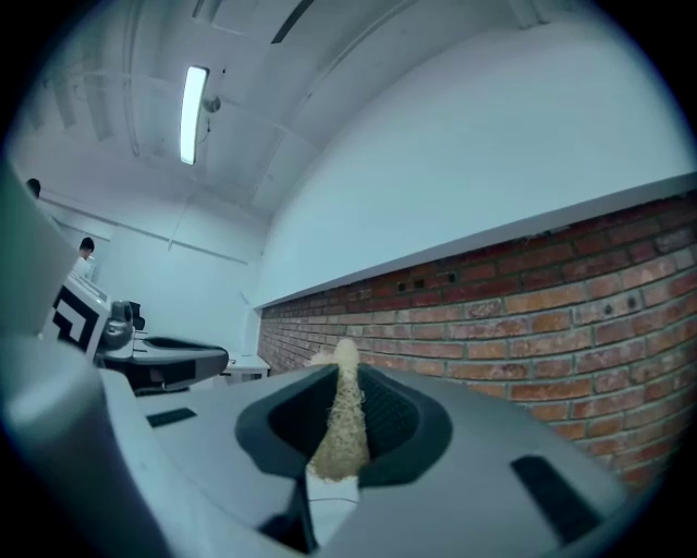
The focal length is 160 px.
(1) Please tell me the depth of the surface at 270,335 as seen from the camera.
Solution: I'd say 1.715 meters.
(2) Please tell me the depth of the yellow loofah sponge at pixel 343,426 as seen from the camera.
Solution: I'd say 0.088 meters.
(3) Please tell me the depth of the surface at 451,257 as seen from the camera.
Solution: I'd say 0.501 meters.
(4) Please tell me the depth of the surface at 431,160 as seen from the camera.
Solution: I'd say 0.466 meters.
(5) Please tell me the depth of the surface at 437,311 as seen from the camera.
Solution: I'd say 0.501 meters.
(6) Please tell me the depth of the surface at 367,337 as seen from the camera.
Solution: I'd say 0.697 meters.
